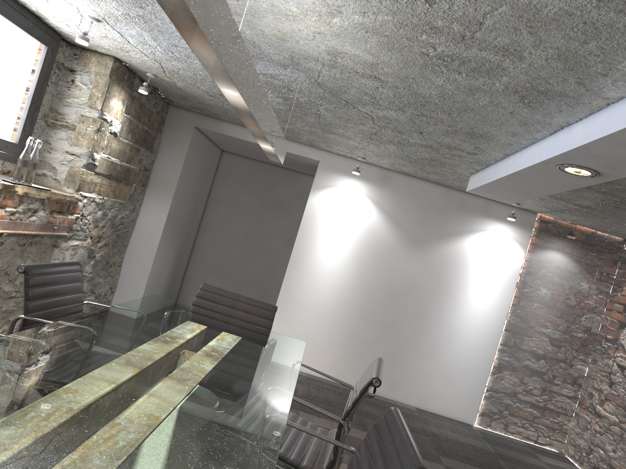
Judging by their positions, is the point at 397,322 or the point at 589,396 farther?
the point at 397,322

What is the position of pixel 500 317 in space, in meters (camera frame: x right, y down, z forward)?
(1.82, 0.80, 5.25)

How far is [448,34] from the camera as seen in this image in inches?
79.8

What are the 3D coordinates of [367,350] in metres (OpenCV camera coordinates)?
(0.53, 1.13, 5.29)

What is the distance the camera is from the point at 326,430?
8.37ft

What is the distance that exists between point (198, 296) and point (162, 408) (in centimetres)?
170

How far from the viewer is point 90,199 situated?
4.26 m

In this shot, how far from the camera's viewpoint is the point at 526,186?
356 centimetres

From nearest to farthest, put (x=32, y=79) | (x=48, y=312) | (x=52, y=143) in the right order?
(x=48, y=312) → (x=32, y=79) → (x=52, y=143)

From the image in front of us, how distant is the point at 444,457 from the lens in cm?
403

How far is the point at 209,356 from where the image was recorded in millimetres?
2143

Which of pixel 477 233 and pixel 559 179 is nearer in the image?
pixel 559 179

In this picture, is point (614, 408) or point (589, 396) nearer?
point (614, 408)

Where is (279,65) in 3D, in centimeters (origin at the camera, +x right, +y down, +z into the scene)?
(-19, -95, 304)

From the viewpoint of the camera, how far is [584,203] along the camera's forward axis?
4.20m

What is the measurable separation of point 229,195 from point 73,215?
281cm

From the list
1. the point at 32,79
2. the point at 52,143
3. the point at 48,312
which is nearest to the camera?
the point at 48,312

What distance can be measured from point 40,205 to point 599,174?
3.36 metres

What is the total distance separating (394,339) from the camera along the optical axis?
17.3ft

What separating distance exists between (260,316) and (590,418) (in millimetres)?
2114

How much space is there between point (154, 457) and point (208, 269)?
18.5ft

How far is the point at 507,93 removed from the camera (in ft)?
7.96

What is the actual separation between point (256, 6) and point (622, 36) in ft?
4.59
